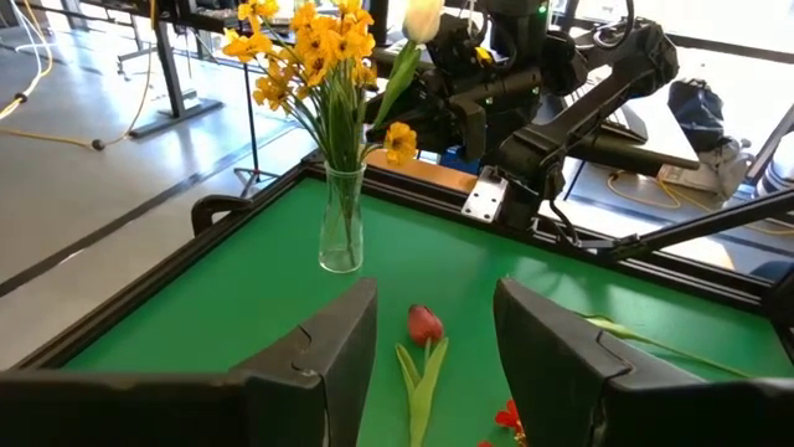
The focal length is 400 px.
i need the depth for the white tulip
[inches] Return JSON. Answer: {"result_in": 13.6}
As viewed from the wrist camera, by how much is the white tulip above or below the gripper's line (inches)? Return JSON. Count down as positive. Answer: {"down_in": -4.1}
